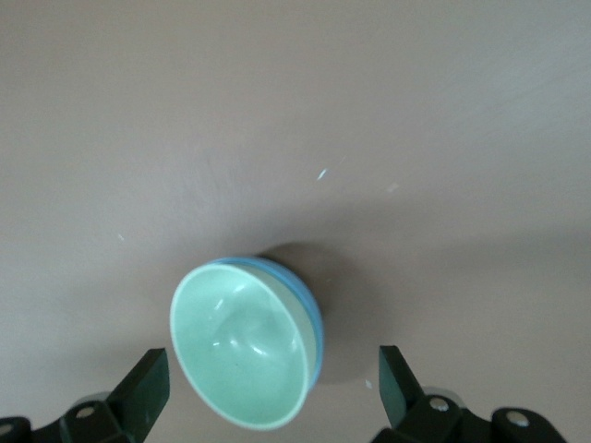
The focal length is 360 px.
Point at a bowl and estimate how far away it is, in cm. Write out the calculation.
Pixel: (247, 332)
Endpoints: (173, 343), (321, 343)
Size in pixels = 321 - 173 = 148 px
Real size ~ 12.4 cm
Distance = focal length * real size / size in pixels = 360 * 12.4 / 148 = 30.2 cm
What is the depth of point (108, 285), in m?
0.396
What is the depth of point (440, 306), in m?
0.282
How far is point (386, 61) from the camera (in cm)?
26.4
